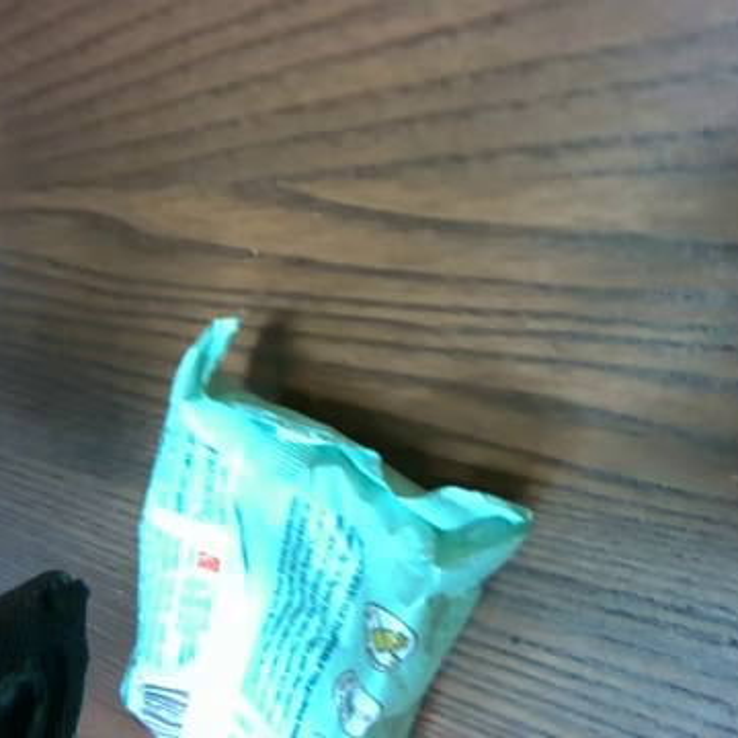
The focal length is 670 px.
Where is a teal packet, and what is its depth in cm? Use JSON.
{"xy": [314, 564], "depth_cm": 12.1}
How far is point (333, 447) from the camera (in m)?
0.118
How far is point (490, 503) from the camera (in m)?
0.110
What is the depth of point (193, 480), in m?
0.128
